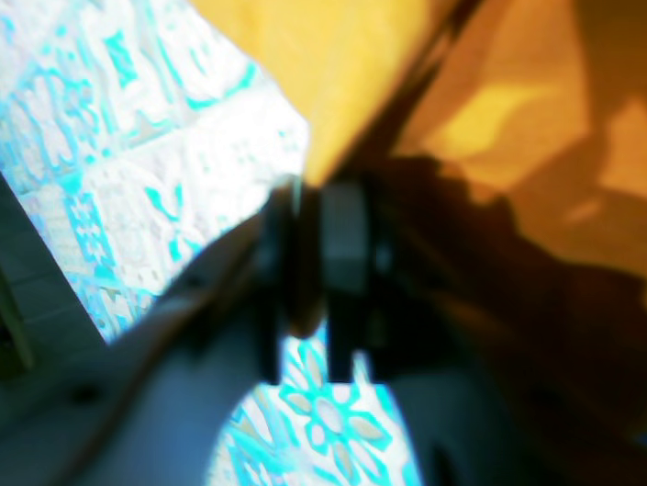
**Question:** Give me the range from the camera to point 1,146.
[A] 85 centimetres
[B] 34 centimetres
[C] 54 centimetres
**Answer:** [C] 54 centimetres

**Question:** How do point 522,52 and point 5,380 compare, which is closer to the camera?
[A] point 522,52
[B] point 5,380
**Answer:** [A] point 522,52

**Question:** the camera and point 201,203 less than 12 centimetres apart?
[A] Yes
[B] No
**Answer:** [B] No

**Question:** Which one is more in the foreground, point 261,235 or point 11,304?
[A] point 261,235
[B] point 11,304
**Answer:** [A] point 261,235

